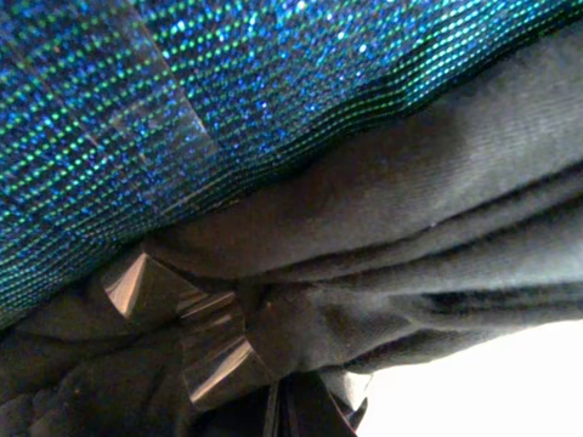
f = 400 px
> What depth would a depth sensor at the camera report for the spot at pixel x=419, y=154?
Close to 0.075 metres.
> Camera-to-spot at pixel x=4, y=199 range?
About 0.064 metres.
> What's the distance to the spot at pixel x=396, y=281 from the camera position?
0.084 metres.
> I'd like to know the distance between the spot at pixel x=4, y=199 and the spot at pixel x=210, y=347.
About 0.046 metres, straight-line.
> How far away from the viewer does the spot at pixel x=210, y=347 sit?
It's 0.080 metres away.
> Depth of the spot at pixel x=439, y=49 from the viewer?
Around 0.072 metres.
